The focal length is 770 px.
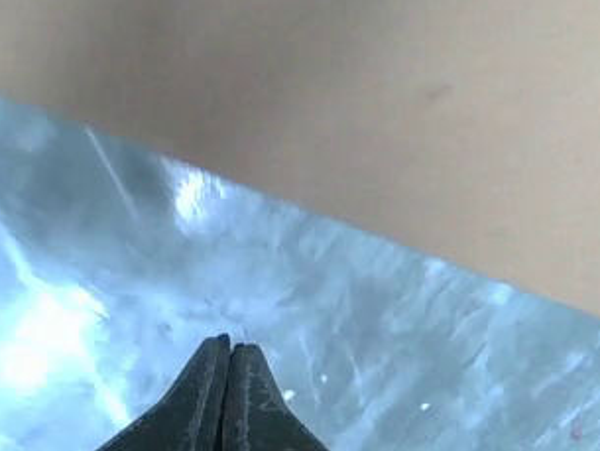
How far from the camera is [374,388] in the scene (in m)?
0.227

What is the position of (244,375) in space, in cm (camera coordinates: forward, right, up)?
(12.0, -0.9, -2.4)

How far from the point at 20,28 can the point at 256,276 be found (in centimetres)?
10.5

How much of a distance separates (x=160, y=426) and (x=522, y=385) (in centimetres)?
17.1

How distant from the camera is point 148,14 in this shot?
0.389 ft

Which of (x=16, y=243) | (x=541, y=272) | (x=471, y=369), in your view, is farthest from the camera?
(x=471, y=369)

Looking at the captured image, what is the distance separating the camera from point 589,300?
6.32 inches

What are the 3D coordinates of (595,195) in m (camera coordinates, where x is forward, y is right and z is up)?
(0.153, 0.057, 0.006)

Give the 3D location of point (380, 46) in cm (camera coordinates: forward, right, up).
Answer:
(13.1, 1.3, 3.0)

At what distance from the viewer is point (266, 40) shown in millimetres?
125

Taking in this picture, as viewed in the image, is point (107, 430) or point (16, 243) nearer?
point (16, 243)

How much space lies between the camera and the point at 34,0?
11.3 cm

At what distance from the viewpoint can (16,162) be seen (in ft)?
0.583

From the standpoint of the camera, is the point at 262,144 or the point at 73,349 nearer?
the point at 262,144

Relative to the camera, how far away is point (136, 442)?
0.300 feet

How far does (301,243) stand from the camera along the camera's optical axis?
20.5cm

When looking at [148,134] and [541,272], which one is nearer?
[148,134]

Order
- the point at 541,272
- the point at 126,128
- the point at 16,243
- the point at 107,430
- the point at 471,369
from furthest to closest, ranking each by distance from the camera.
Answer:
the point at 471,369 → the point at 107,430 → the point at 16,243 → the point at 541,272 → the point at 126,128

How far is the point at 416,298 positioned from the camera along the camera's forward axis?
0.725ft

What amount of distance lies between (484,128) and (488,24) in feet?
0.059

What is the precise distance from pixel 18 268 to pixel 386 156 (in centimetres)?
9.9

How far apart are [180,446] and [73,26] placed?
65mm

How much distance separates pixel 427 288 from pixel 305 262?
0.038 meters
